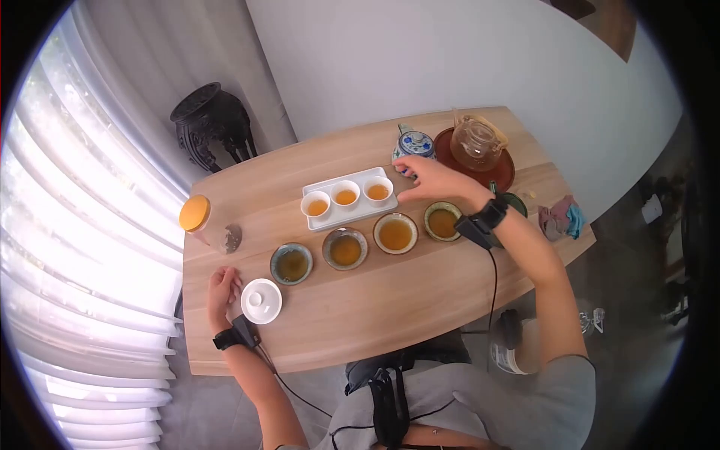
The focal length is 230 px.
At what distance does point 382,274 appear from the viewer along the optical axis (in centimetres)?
43.8

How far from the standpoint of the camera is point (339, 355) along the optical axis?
1.294ft

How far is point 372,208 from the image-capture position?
510 millimetres

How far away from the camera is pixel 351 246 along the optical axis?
46.6cm

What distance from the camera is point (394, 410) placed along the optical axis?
195 millimetres

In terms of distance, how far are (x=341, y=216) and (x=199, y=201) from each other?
310 millimetres

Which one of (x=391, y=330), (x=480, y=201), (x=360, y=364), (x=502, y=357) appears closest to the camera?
(x=480, y=201)

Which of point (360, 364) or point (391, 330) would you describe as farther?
point (360, 364)

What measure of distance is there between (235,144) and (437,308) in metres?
1.033

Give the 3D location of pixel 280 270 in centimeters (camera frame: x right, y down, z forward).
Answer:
(-14.3, 9.6, 46.2)

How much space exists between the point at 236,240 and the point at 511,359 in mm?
1120

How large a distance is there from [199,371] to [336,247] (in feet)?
1.542

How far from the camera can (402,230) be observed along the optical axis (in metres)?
0.450

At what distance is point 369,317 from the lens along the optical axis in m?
0.416

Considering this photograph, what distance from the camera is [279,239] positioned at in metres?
0.533

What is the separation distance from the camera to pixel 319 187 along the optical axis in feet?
1.728

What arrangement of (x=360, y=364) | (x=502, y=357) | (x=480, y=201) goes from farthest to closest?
(x=502, y=357), (x=360, y=364), (x=480, y=201)

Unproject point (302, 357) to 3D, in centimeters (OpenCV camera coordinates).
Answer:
(-9.2, 26.2, 39.7)

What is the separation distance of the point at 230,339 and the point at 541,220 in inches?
30.25

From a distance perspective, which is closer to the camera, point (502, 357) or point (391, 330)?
point (391, 330)

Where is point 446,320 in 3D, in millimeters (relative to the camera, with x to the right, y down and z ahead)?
(189, 185, 394)

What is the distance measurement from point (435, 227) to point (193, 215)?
491mm
